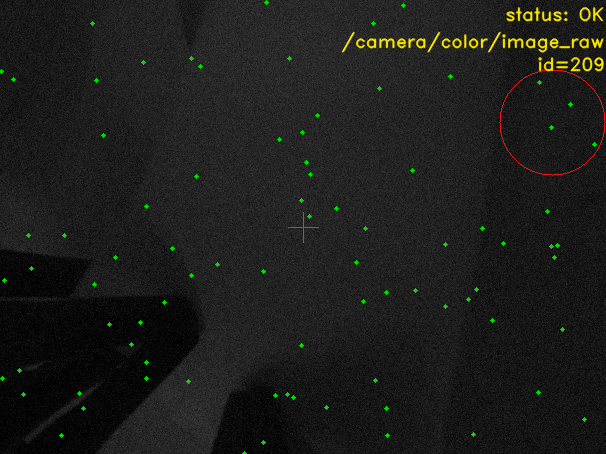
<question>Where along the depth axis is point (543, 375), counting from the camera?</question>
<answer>Somewhere near 2.8 inches.</answer>
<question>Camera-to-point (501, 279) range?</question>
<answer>Roughly 2.8 inches from the viewpoint.</answer>
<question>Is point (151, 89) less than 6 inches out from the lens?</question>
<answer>yep</answer>
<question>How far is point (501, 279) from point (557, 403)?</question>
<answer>Roughly 0.9 inches in a straight line.</answer>
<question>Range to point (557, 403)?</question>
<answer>It's roughly 2.9 inches from the lens.</answer>
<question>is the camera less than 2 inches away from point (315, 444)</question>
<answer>nope</answer>
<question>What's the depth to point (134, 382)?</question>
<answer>3.2 inches.</answer>
